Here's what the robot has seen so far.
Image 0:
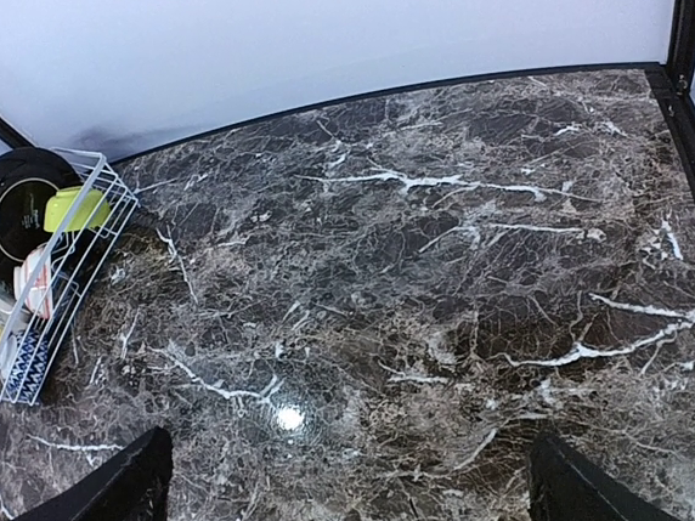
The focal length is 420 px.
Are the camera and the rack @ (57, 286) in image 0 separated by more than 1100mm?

nope

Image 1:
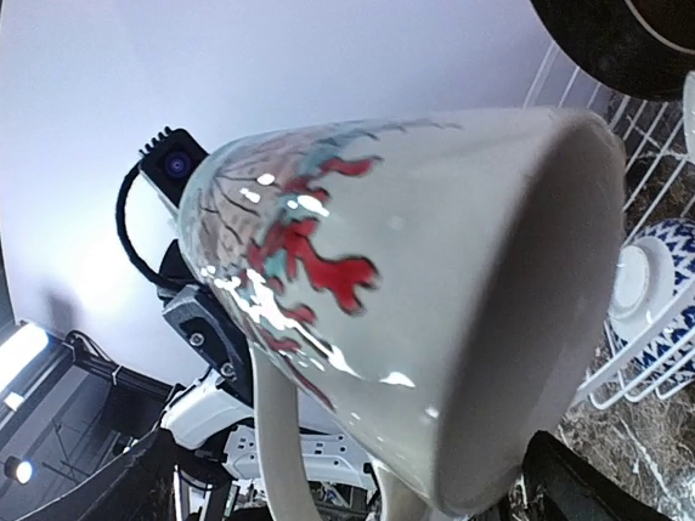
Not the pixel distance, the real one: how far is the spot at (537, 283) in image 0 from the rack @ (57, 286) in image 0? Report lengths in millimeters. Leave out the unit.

592

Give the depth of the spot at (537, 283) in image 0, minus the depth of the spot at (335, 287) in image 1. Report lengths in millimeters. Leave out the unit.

247

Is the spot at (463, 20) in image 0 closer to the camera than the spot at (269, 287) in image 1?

nope

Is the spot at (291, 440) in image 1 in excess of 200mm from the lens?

nope

